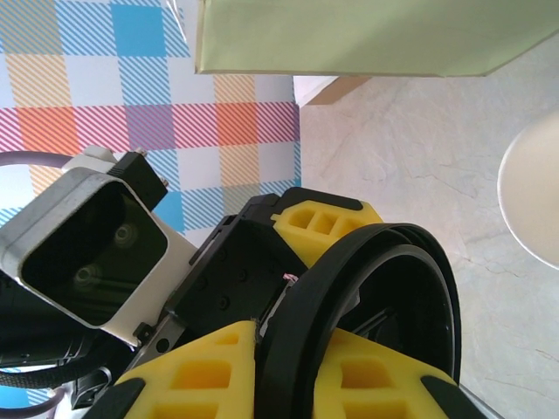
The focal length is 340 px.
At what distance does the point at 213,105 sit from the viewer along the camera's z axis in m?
0.703

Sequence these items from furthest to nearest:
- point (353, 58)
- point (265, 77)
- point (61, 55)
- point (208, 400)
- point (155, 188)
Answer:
1. point (265, 77)
2. point (61, 55)
3. point (353, 58)
4. point (155, 188)
5. point (208, 400)

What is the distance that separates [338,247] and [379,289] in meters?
0.056

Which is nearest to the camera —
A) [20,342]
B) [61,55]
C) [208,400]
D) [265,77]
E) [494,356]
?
[208,400]

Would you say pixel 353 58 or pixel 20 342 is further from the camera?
pixel 353 58

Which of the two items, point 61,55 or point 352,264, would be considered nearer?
point 352,264

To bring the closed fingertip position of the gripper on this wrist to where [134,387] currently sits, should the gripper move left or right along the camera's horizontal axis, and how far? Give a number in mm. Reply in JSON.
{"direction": "left", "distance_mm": 26}

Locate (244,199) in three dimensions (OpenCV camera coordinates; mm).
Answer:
(-70, -25, 769)

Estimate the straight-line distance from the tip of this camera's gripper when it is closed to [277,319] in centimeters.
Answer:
2.5

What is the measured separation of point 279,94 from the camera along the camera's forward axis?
75.0cm

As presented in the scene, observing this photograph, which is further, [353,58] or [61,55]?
[61,55]

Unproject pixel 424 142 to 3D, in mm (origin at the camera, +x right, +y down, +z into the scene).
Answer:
(174, -80, 400)

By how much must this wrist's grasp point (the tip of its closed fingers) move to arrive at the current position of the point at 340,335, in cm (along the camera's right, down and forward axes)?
(1.4, -0.6, -1.3)

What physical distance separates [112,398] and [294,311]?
35mm

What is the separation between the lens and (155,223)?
0.136 meters

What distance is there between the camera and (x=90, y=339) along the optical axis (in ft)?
0.599

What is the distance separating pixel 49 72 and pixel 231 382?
708mm

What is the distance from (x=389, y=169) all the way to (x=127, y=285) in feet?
1.326

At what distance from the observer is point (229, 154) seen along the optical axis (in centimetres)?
73.6

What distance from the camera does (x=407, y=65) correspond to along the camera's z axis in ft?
0.884

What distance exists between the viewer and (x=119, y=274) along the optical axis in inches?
4.93

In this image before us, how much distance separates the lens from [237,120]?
72.8 centimetres

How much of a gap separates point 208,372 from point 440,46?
0.891 ft

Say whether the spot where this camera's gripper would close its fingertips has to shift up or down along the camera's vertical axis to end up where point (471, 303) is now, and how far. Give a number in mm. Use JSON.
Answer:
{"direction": "down", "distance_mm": 64}

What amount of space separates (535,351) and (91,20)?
78.0 cm

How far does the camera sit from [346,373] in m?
0.069

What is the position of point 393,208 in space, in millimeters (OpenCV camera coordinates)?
(160, -3, 466)
